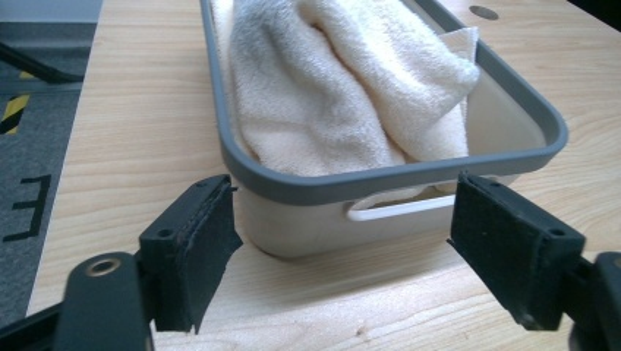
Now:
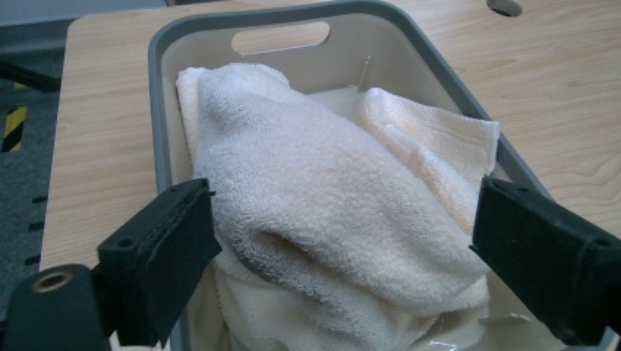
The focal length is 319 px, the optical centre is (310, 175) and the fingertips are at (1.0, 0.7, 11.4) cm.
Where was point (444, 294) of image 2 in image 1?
[434, 103]
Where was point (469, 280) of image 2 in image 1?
[453, 93]
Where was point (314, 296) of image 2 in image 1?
[333, 83]
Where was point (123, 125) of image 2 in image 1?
[153, 47]
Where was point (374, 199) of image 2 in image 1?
[382, 21]
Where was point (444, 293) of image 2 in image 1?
[434, 101]
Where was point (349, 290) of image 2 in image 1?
[359, 85]
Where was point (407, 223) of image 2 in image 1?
[406, 38]
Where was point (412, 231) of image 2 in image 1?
[410, 45]
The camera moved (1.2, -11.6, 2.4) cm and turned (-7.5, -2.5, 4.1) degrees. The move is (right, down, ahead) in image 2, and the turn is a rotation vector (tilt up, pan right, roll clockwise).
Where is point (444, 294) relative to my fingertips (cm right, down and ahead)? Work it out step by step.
In image 1: (434, 103)
Lens distortion: small
With the camera's turn undone = (434, 103) rotated by (7.5, 2.5, -4.1) degrees = (449, 46)
Shift in y = 46 - 294 = -248 px
Pixels from centre = 46 - 175 = -129 px
Depth = (focal length * move down - pixels from centre * move ahead) / shift = (319 * (-11.6) - (-129) * 2.4) / (-248) = (-3700.4 - (-309.6)) / (-248) = -3390.8 / (-248) = 13.7 cm
Right of the camera = (x - centre x) * depth / focal length = (444 - 310) * 13.7 / 319 = 5.8 cm
Down from the camera = (y - centre y) * depth / focal length = (294 - 175) * 13.7 / 319 = 5.1 cm
Offset = (right, down, depth) - fingertips = (5.8, 5.1, 13.7) - (1.0, 0.7, 11.4) = (4.8, 4.4, 2.3) cm
Would the fingertips close on that exact spot? no
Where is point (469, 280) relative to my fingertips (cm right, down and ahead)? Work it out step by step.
In image 1: (453, 93)
Lens distortion: small
With the camera's turn undone = (453, 93) rotated by (7.5, 2.5, -4.1) degrees = (469, 33)
Shift in y = 33 - 280 = -247 px
Pixels from centre = 33 - 175 = -142 px
Depth = (focal length * move down - pixels from centre * move ahead) / shift = (319 * (-11.6) - (-142) * 2.4) / (-247) = (-3700.4 - (-340.8)) / (-247) = -3359.6 / (-247) = 13.6 cm
Right of the camera = (x - centre x) * depth / focal length = (469 - 310) * 13.6 / 319 = 6.8 cm
Down from the camera = (y - centre y) * depth / focal length = (280 - 175) * 13.6 / 319 = 4.5 cm
Offset = (right, down, depth) - fingertips = (6.8, 4.5, 13.6) - (1.0, 0.7, 11.4) = (5.8, 3.8, 2.2) cm
Would the fingertips close on that exact spot? no
